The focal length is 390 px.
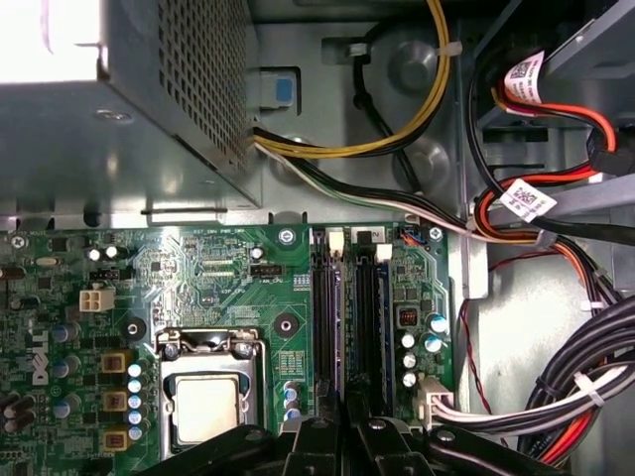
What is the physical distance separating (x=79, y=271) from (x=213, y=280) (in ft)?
0.218

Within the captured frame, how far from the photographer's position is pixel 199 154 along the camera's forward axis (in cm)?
9.8

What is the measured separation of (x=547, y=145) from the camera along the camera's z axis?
199mm

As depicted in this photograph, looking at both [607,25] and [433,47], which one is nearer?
[607,25]

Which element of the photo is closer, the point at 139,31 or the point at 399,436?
the point at 139,31

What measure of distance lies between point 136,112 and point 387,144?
0.118 metres

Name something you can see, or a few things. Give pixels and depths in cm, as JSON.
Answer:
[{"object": "green board", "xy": [199, 269], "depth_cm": 19.2}, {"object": "square metal socket", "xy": [203, 407], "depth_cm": 18.4}]

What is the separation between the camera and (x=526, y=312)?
20.6 cm

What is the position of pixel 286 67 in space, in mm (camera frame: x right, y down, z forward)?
(-16, -92, 206)

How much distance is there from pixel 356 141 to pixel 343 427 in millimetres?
139

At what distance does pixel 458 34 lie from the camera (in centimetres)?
20.0

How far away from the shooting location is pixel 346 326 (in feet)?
0.587

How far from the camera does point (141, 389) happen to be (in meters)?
0.186

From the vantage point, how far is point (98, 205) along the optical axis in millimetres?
176

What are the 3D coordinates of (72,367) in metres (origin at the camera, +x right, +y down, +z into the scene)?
(-0.118, 0.060, 0.189)

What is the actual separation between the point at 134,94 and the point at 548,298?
216 mm

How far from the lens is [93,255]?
0.182 m

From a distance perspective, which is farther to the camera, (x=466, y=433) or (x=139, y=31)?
(x=466, y=433)
